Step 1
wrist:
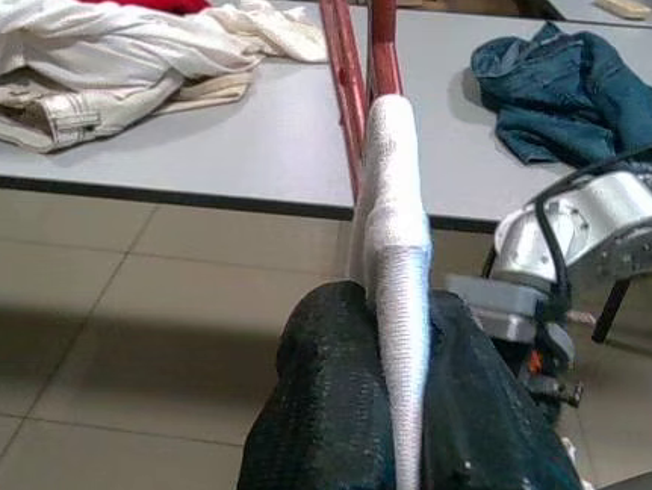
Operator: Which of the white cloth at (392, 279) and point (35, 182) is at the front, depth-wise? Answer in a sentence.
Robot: That would be the white cloth at (392, 279).
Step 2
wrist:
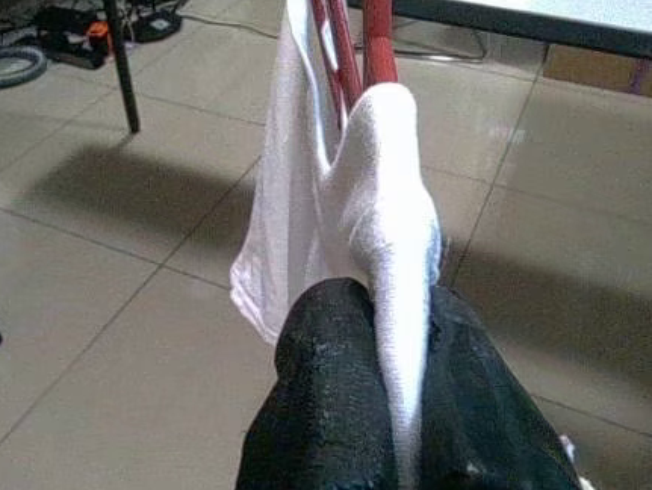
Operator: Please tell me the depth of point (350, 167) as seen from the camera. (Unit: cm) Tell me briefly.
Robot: 9.5 centimetres.
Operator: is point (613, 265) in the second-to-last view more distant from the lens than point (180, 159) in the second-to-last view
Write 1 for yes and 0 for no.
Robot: 0
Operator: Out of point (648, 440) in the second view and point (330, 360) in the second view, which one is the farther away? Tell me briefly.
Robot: Point (648, 440) in the second view.
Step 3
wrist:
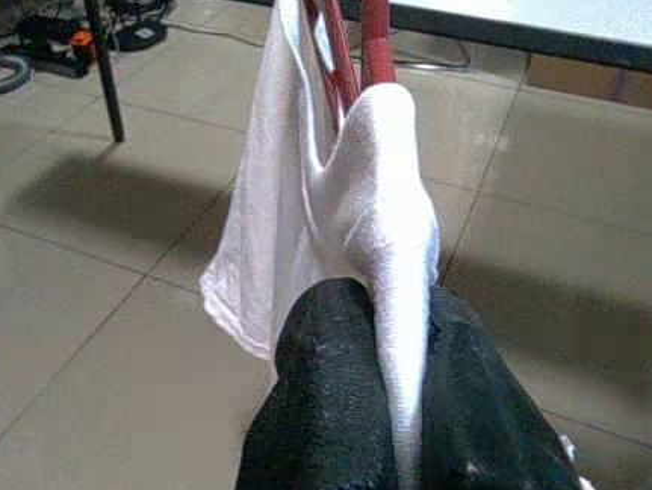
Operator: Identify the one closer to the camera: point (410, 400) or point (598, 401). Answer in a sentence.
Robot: That would be point (410, 400).
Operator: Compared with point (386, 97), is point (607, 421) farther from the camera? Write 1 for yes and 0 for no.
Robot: 1
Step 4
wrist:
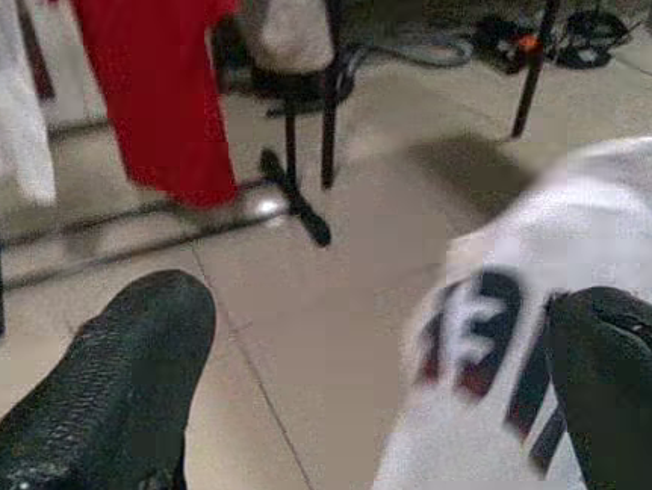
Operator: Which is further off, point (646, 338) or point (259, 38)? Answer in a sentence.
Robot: My answer is point (259, 38).
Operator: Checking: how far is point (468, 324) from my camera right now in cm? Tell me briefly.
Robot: Roughly 36.8 centimetres.
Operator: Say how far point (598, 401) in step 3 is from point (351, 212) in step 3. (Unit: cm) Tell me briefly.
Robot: Straight line: 107.7 centimetres.
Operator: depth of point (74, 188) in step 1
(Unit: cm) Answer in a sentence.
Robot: That's 58.8 centimetres.
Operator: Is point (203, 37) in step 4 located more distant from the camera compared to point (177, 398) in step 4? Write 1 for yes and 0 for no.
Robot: 1
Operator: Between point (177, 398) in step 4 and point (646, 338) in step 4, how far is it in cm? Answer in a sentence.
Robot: They're about 6.2 centimetres apart.
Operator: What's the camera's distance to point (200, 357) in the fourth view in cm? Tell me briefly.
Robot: Estimated at 9.7 centimetres.
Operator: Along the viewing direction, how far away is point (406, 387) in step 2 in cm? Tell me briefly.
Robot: Close to 6.8 centimetres.
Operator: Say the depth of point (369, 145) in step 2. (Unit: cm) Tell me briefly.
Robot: Around 8.9 centimetres.
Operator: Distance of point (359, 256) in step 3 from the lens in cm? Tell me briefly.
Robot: Somewhere near 8.0 centimetres.
